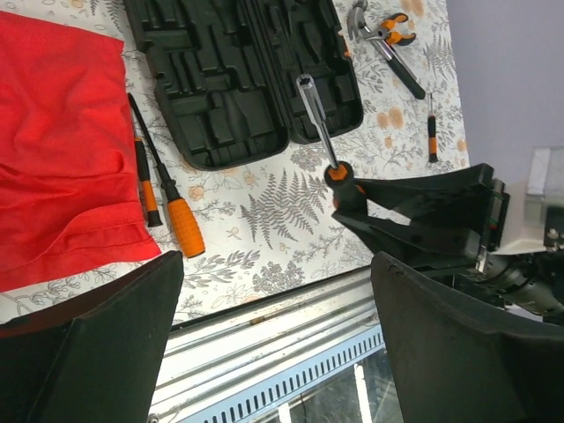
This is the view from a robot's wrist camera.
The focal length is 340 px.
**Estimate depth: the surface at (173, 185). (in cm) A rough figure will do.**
37 centimetres.

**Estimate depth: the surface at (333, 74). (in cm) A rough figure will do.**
51 centimetres.

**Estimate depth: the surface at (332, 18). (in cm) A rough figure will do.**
50 centimetres.

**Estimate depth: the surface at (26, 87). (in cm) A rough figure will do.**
29 centimetres.

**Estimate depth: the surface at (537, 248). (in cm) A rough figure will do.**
23 centimetres.

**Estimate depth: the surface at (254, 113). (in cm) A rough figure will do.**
43 centimetres.

